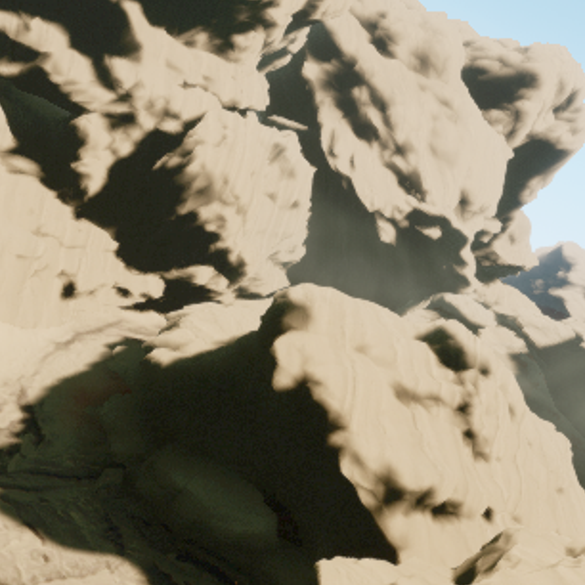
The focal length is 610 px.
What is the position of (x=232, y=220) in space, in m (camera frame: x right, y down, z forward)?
(-4.36, -5.77, 51.10)

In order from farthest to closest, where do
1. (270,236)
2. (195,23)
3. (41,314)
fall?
(270,236) > (195,23) > (41,314)

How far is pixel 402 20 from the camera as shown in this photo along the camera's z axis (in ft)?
256

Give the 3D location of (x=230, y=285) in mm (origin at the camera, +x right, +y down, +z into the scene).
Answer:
(-4908, -589, 55335)

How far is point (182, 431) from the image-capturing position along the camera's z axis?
1176 inches

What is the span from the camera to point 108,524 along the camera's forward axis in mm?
26001

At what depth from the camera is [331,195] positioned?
63.8 metres

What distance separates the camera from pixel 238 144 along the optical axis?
48.7 meters

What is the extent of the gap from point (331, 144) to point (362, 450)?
4591cm

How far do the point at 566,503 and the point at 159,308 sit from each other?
35.0 metres

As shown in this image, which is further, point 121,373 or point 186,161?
point 186,161

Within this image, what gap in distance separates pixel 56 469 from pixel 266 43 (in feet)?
126

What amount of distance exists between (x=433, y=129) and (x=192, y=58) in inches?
1230

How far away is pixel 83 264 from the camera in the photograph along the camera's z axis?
148 feet

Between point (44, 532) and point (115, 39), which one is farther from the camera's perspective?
point (115, 39)

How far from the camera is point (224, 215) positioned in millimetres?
50744

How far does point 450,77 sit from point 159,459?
64.3m

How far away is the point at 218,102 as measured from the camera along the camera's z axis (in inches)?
1952

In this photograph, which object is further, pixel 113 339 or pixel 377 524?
pixel 113 339

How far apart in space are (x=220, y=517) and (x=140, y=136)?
30.1 m

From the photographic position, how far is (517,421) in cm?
2899

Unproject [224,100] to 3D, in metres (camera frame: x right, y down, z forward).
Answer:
(-4.80, -14.98, 49.86)

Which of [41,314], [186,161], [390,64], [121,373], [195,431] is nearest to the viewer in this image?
[195,431]
